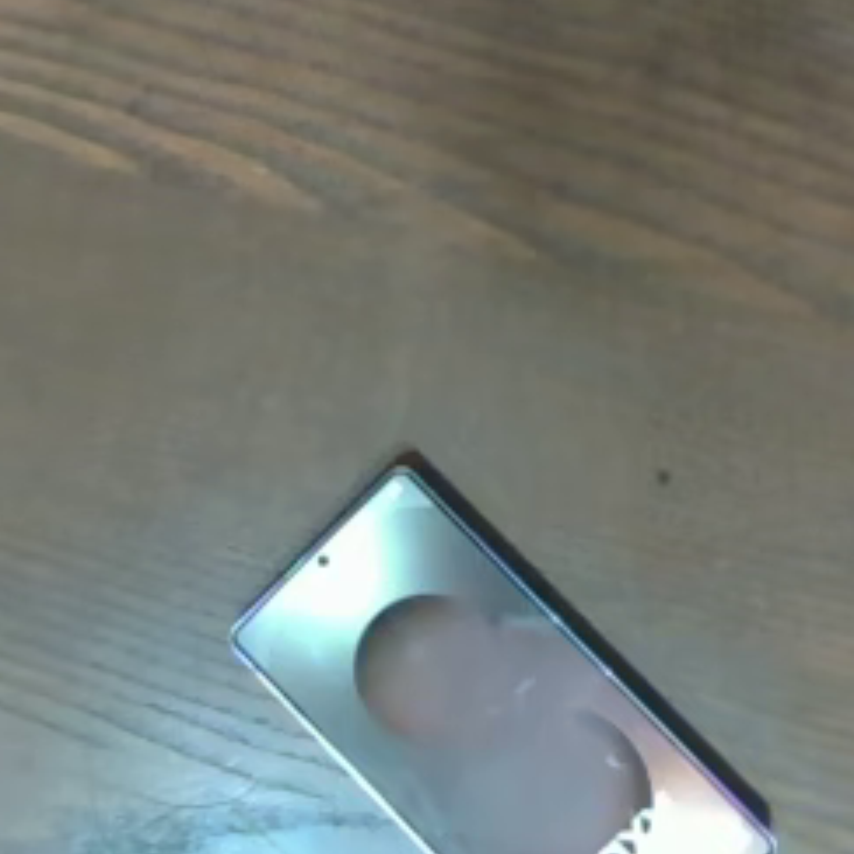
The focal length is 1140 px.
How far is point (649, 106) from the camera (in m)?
0.370
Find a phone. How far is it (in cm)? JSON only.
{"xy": [589, 824], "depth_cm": 34.4}
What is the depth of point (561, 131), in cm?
37.0
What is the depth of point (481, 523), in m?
0.358
